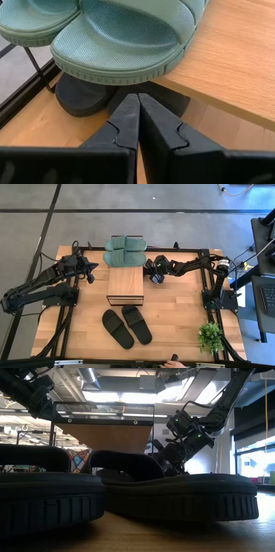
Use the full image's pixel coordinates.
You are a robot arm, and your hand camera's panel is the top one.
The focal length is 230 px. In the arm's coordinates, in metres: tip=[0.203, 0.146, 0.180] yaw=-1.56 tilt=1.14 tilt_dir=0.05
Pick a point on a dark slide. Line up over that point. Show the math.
Dark slide: at (84, 94)
Going straight down, the gripper lands at: (140, 150)
Error right in the picture ≈ -0.072 m
Error up in the picture ≈ 0.137 m
Picture right, in the arm's axes = (cos(yaw), sin(yaw)) = (cos(-1.56), sin(-1.56)) = (0.011, -1.000)
Picture up, in the arm's axes = (-sin(yaw), cos(yaw)) = (1.000, 0.011)
Move = error right × picture right + error up × picture up = -0.072 × (0.011, -1.000) + 0.137 × (1.000, 0.011) = (0.136, 0.074) m
Target = tip + move = (0.203, 0.146) + (0.136, 0.074) = (0.339, 0.220) m
Distance to move = √(0.136² + 0.074²) = 0.155 m
Lined up before the move (within 0.02 m)? 0.155 ≥ 0.02, so no
